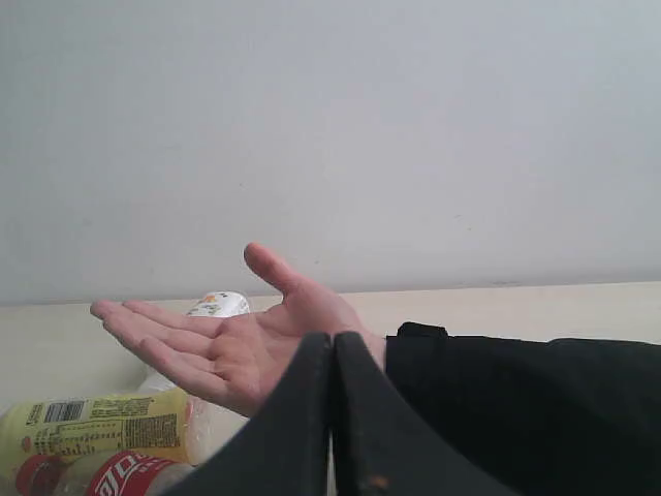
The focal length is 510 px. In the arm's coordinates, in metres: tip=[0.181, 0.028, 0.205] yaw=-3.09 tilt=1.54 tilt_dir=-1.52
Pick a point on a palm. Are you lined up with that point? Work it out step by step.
Palm: pixel (230, 361)
Spot straight below the gripper: below the image
Gap right in the image: about -0.064 m
Gap up in the image: about 0.133 m
Image right, in the arm's axes = (cos(yaw), sin(yaw)) = (cos(-3.09), sin(-3.09)) = (-0.999, -0.052)
Image up, in the arm's axes = (-sin(yaw), cos(yaw)) = (0.052, -0.999)
Move = gap right * image right + gap up * image up = -0.064 * (-0.999, -0.052) + 0.133 * (0.052, -0.999) = (0.071, -0.130) m
Target = tip + move = (0.181, 0.028) + (0.071, -0.130) = (0.252, -0.102) m
Length of the move = sqrt(0.071^2 + (-0.130)^2) = 0.148 m
Lined up (within 0.02 m)? 0.148 >= 0.02, so no
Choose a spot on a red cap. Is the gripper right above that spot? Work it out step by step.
Red cap: pixel (37, 475)
Spot straight below the gripper: below the image
Gap right in the image: about -0.245 m
Gap up in the image: about 0.193 m
Image right, in the arm's axes = (cos(yaw), sin(yaw)) = (cos(-3.09), sin(-3.09)) = (-0.999, -0.052)
Image up, in the arm's axes = (-sin(yaw), cos(yaw)) = (0.052, -0.999)
Move = gap right * image right + gap up * image up = -0.245 * (-0.999, -0.052) + 0.193 * (0.052, -0.999) = (0.255, -0.180) m
Target = tip + move = (0.181, 0.028) + (0.255, -0.180) = (0.436, -0.152) m
Length of the move = sqrt(0.255^2 + (-0.180)^2) = 0.312 m
Lined up (within 0.02 m)? 0.312 >= 0.02, so no
